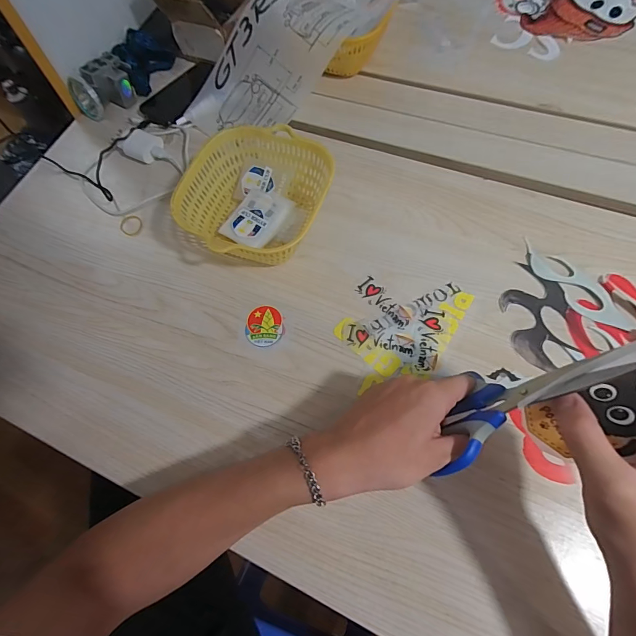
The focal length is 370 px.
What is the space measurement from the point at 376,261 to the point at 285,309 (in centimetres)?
12.6

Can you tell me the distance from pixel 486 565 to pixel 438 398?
0.177m

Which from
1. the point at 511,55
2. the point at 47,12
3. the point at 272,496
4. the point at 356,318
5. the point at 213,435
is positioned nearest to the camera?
the point at 272,496

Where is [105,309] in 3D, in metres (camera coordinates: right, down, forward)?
(-0.257, -0.009, 0.433)

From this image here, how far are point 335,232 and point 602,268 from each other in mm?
309

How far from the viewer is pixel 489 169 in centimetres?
52.0

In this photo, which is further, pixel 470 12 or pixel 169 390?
pixel 470 12

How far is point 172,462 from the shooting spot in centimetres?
36.6

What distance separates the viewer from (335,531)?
1.105ft

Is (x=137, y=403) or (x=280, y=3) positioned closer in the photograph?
(x=137, y=403)

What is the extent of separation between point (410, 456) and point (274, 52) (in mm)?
573

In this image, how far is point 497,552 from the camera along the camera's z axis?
33.7 cm

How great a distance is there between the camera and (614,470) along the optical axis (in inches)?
8.84

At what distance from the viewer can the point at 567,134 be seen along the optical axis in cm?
53.6

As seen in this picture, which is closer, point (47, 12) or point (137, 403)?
point (137, 403)

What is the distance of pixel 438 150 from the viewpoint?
53.9cm

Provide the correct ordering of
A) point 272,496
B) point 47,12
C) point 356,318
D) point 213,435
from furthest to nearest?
point 47,12 > point 356,318 > point 213,435 > point 272,496

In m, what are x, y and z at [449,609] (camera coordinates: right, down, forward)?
(0.113, 0.252, 0.315)

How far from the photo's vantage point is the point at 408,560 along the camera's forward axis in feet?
1.075

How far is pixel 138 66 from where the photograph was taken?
64.0cm

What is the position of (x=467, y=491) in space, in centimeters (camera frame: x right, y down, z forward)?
(14.1, 16.6, 35.2)

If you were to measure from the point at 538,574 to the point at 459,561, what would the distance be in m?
0.069

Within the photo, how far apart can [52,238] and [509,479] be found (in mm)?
727
